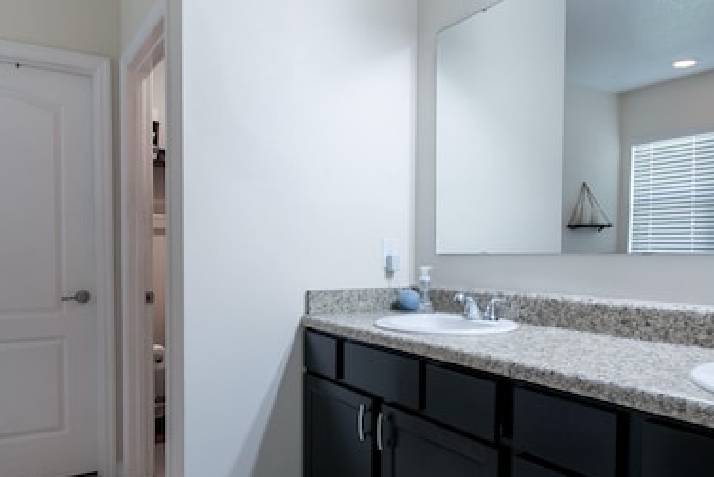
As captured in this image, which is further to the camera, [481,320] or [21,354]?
[21,354]

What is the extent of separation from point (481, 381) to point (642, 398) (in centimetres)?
40

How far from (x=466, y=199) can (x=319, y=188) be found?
58 centimetres

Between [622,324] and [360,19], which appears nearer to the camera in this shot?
[622,324]

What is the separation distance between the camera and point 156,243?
11.5 ft

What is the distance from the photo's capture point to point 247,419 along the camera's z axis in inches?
78.3

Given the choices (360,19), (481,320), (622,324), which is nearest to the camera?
(622,324)

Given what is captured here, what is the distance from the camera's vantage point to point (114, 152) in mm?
2826

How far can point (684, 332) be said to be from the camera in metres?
1.45

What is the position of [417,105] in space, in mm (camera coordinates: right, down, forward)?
(257, -553, 2453)

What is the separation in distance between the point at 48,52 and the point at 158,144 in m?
0.78

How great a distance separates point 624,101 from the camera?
1738 millimetres

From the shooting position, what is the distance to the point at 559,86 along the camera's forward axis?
1932mm

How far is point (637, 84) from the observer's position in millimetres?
1706

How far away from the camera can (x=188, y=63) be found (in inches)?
75.6

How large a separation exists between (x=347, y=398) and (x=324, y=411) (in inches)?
7.3

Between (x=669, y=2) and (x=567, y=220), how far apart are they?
667 mm

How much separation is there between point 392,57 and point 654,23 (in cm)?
102

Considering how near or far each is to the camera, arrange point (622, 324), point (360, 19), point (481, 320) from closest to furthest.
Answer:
point (622, 324)
point (481, 320)
point (360, 19)

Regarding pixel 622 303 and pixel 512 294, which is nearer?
pixel 622 303

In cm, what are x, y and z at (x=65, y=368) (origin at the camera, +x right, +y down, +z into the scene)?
(-140, 63, 275)

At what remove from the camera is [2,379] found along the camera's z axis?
2620 millimetres

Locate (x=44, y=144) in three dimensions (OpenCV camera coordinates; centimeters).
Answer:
(-145, -43, 274)
